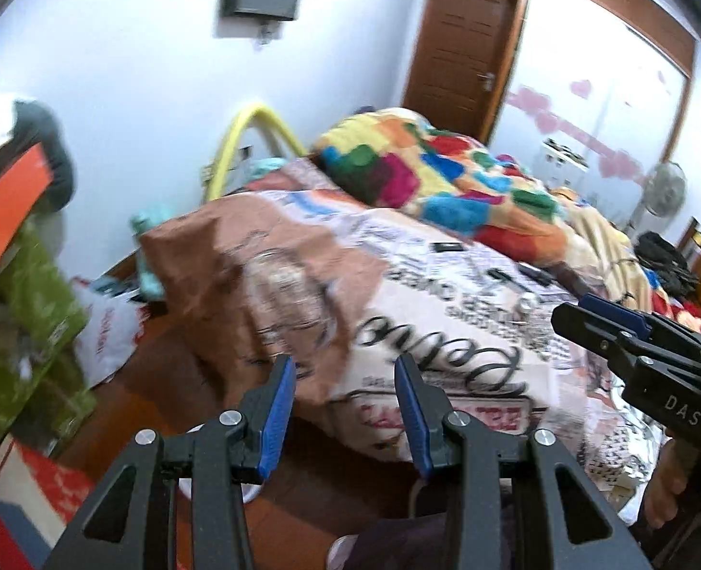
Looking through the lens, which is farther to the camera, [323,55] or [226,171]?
[323,55]

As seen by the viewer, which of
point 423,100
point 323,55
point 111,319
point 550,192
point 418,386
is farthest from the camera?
point 423,100

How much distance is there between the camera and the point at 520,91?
60.34 inches

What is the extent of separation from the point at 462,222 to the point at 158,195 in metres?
1.089

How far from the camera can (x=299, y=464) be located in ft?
2.107

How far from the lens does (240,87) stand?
3.363 ft

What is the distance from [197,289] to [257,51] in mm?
1182

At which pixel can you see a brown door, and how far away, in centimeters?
(462, 51), 195.3 centimeters

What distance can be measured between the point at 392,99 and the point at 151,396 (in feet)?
10.085

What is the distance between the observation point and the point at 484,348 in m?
0.407

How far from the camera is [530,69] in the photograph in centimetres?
138.7

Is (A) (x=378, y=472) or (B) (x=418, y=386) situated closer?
(B) (x=418, y=386)

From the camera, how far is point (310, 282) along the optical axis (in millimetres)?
448

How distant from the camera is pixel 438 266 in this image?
52.8 centimetres

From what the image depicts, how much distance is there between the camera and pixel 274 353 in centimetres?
40.5

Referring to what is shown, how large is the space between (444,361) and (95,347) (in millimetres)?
901

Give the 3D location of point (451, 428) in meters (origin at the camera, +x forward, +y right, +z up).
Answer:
(0.072, 0.028, -0.040)

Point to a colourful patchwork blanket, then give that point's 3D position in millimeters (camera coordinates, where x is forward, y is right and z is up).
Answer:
[433,180], at (795, 240, 301)

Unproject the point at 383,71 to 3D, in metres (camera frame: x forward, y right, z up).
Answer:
(2.079, 0.294, 1.867)

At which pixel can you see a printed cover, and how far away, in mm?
(466, 325), 436 mm
